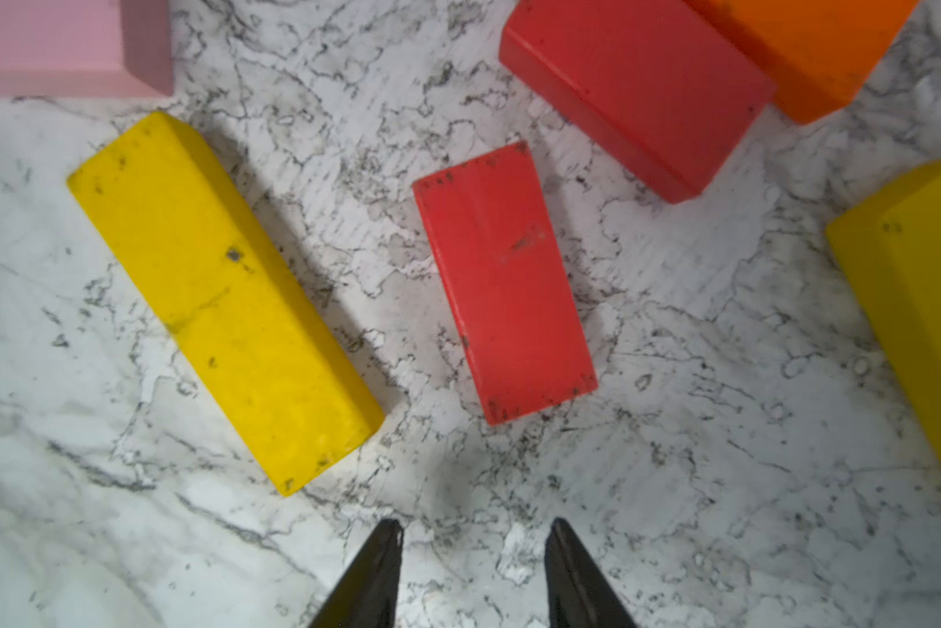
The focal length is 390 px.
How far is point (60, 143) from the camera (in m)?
0.107
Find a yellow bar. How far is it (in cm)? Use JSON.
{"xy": [160, 200], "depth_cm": 9.3}
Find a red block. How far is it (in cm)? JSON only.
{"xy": [483, 208], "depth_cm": 9.5}
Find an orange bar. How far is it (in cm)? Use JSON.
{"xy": [816, 37], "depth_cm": 9.1}
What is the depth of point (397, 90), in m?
0.106
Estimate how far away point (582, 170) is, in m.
0.108
